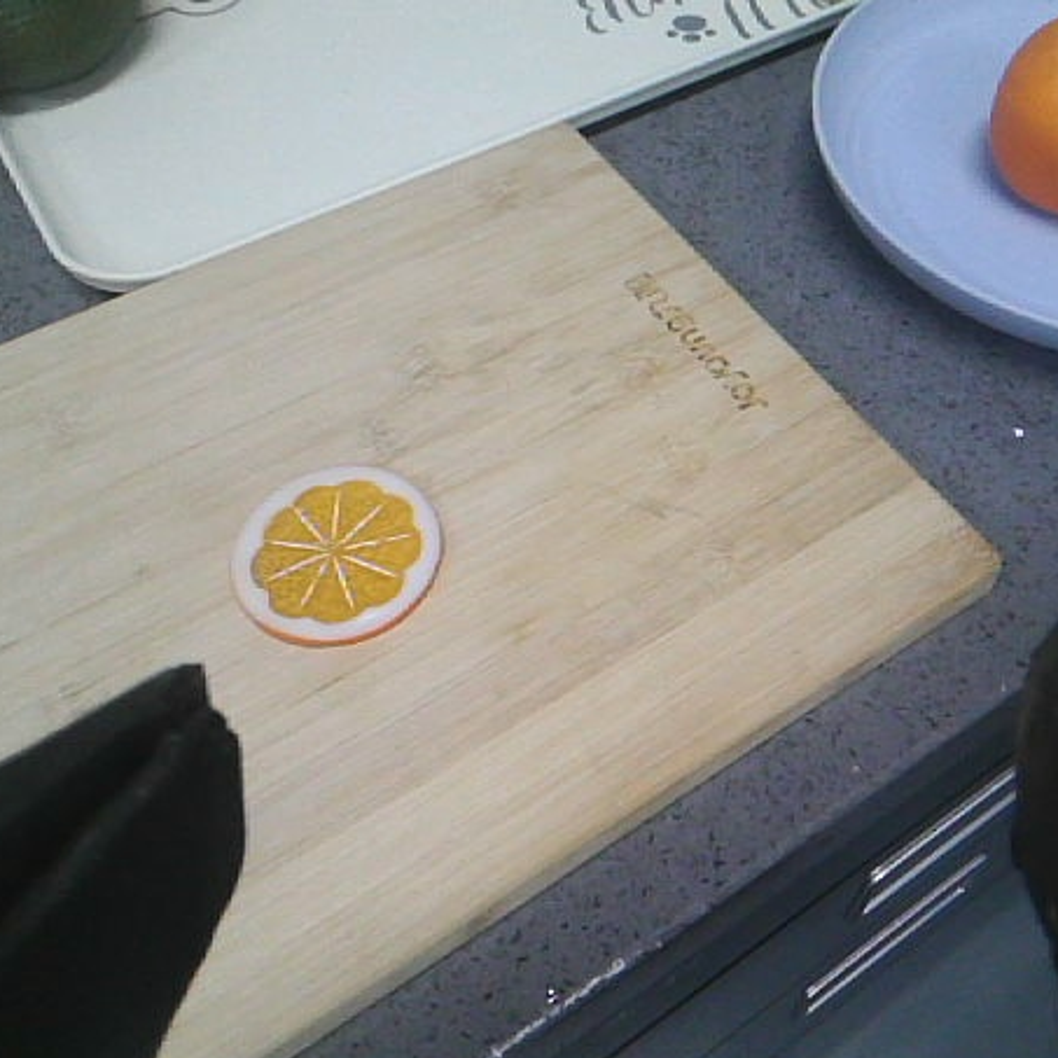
The real width of the fruit at pixel (x=337, y=554) is roughly 2.2 in.
Taking depth into account, the fruit at pixel (x=337, y=554) and the cutting board at pixel (x=685, y=538) are 3.9 in apart.
The depth of the fruit at pixel (x=337, y=554) is 12.7 in.
